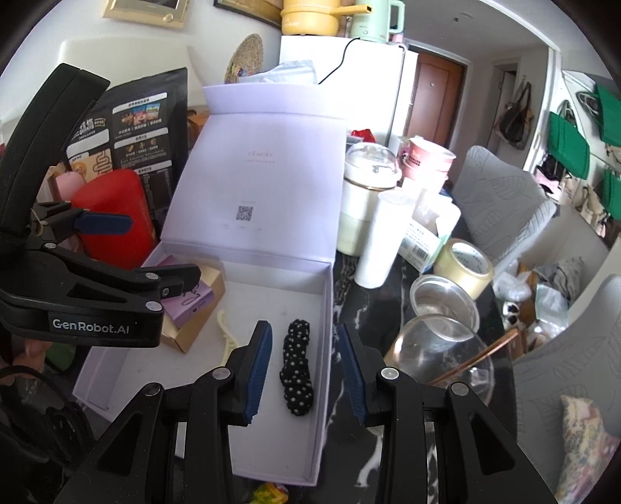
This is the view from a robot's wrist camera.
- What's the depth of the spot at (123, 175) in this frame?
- 0.209 m
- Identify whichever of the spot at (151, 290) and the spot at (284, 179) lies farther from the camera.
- The spot at (284, 179)
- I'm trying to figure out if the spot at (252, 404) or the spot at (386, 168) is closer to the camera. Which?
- The spot at (252, 404)
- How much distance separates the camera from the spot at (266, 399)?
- 0.201 m
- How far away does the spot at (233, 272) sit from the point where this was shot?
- 0.292 m
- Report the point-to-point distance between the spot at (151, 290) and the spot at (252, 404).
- 0.071 m
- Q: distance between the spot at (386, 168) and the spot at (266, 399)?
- 0.289 m
